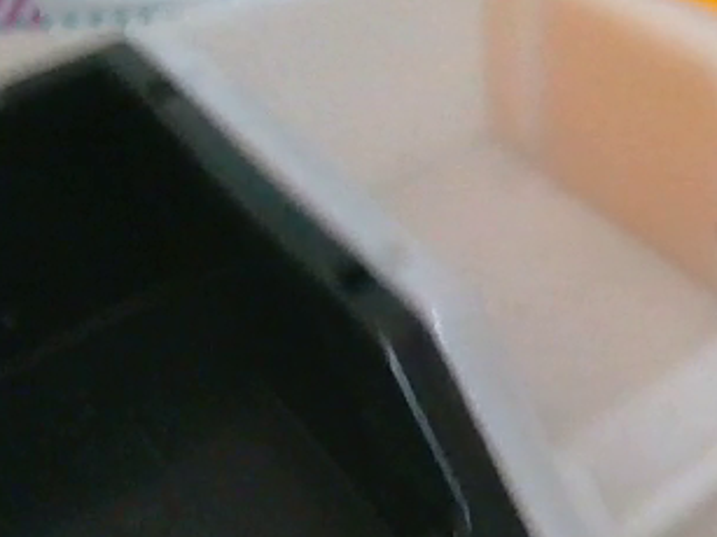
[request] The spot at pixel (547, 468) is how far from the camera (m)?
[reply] ~0.170 metres
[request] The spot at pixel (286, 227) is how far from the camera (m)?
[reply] ~0.191 metres
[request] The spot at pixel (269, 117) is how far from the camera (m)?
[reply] ~0.224 metres
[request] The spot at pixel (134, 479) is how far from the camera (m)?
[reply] ~0.246 metres
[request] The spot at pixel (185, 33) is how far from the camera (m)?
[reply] ~0.258 metres
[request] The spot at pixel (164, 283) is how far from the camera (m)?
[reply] ~0.297 metres
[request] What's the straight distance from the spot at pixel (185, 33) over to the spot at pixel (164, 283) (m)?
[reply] ~0.078 metres
